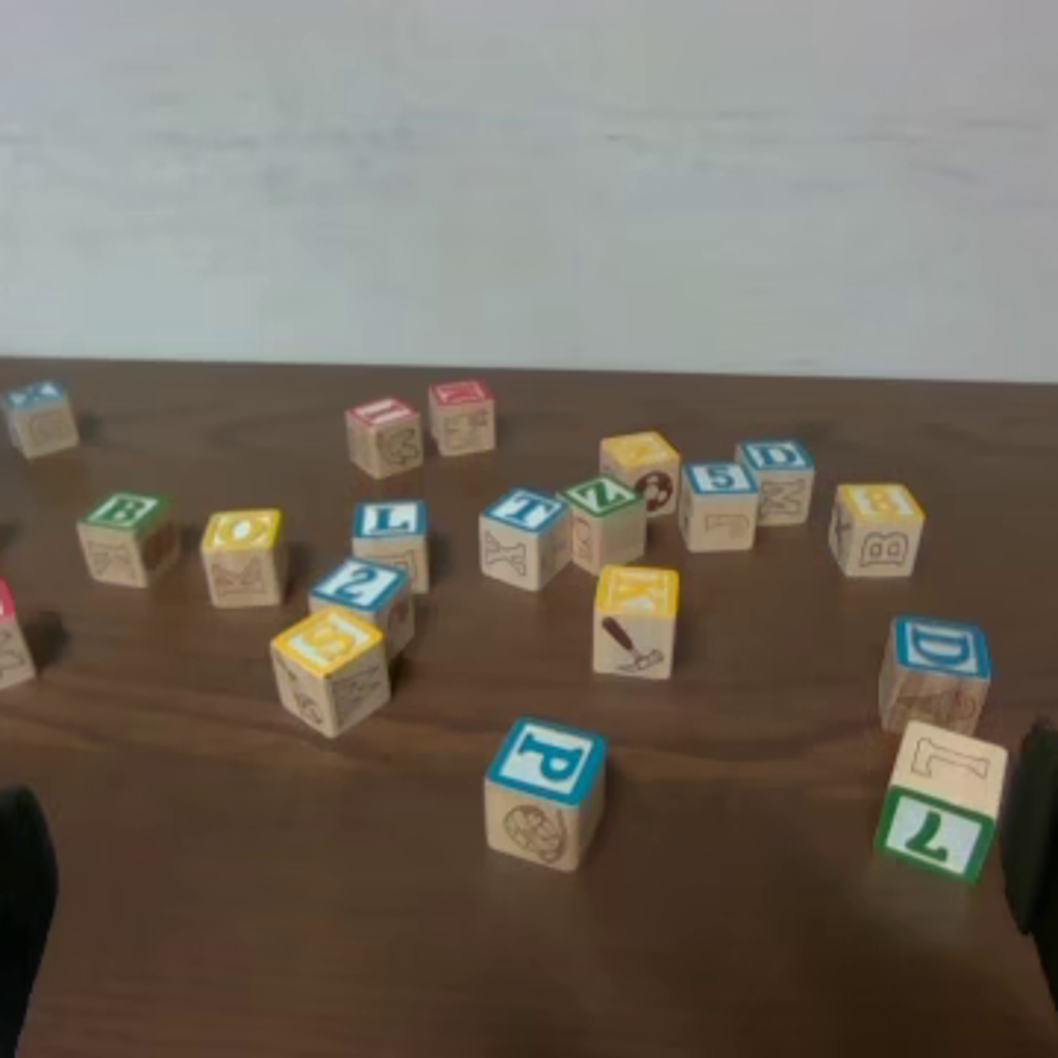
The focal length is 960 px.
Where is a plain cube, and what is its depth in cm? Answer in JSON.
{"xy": [933, 677], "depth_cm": 31.9}
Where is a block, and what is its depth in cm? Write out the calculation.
Pixel: (548, 765)
Edges: (527, 858), (561, 727)
Span in pixels = √((561 - 527)² + (858 - 727)²) = 135 px
Physical span ≈ 4.0 cm
Distance from the camera = focal length · physical span / span in pixels = 960 · 4.0 / 135 = 28.4 cm
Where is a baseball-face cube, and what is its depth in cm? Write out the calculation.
Pixel: (327, 650)
Edges: (300, 621), (363, 716)
Span in pixels = √((363 - 300)² + (716 - 621)²) = 114 px
Physical span ≈ 4.1 cm
Distance from the camera = focal length · physical span / span in pixels = 960 · 4.1 / 114 = 34.5 cm
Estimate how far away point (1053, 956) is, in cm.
9.0
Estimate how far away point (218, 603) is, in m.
0.405
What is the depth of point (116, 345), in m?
0.643
